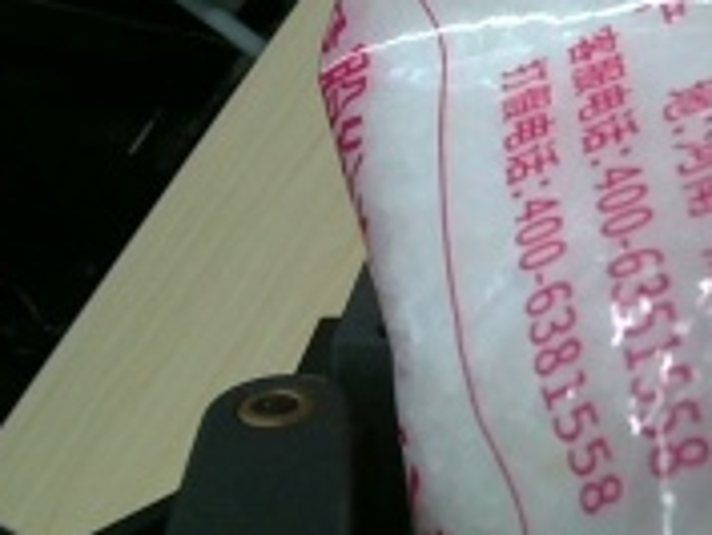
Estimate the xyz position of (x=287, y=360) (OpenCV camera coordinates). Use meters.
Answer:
(-0.024, 0.035, 0.345)

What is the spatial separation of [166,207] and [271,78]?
0.295 feet

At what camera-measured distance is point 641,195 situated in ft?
0.22

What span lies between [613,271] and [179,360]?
0.36 meters

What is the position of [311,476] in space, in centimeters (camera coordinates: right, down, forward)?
(-0.3, 1.7, 7.4)

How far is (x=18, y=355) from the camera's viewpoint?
166.8 centimetres

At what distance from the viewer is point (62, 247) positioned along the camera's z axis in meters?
1.94

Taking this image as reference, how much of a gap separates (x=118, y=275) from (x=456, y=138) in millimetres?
442

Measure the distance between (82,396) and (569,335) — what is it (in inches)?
17.00

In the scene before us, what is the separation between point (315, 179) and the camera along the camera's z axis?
0.39 metres

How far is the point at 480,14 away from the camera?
0.08 meters

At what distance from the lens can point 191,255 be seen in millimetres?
448

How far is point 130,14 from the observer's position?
1.66 m

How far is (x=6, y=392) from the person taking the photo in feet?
4.94

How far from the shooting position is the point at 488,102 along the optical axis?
80 millimetres

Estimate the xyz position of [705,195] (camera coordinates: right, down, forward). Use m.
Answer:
(0.027, -0.006, 0.064)

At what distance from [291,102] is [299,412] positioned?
372mm
